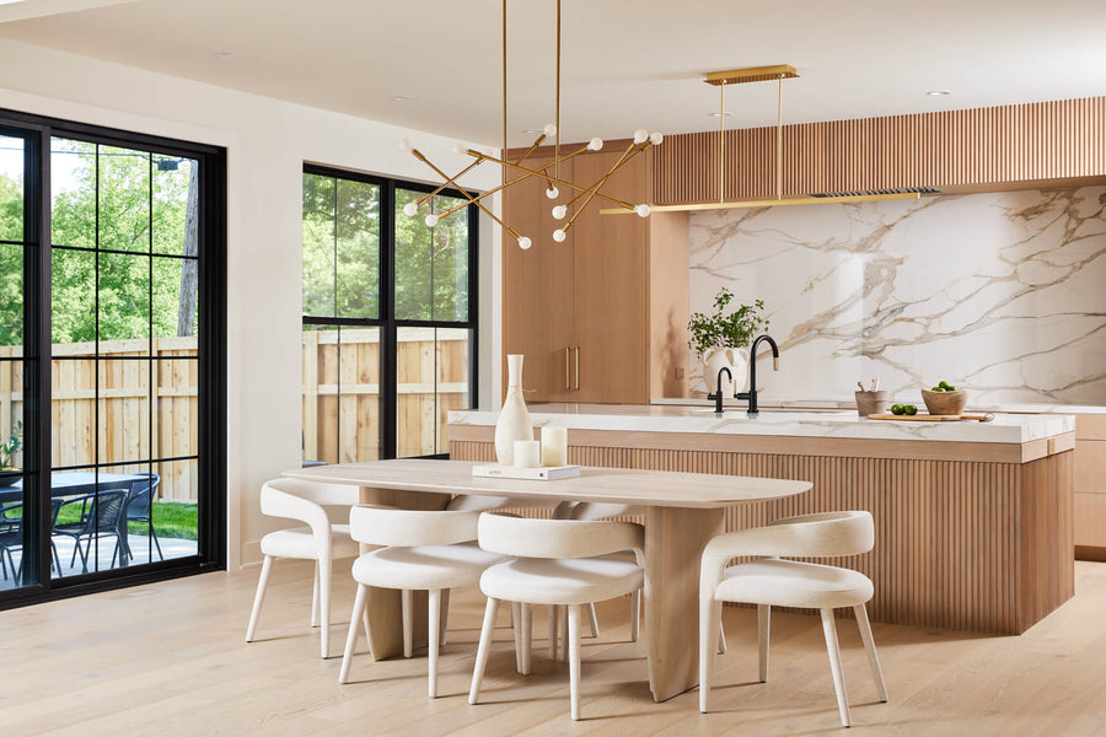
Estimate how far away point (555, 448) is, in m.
4.133
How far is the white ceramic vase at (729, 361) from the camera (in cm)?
727.3
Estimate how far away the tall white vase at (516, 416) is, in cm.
421.1
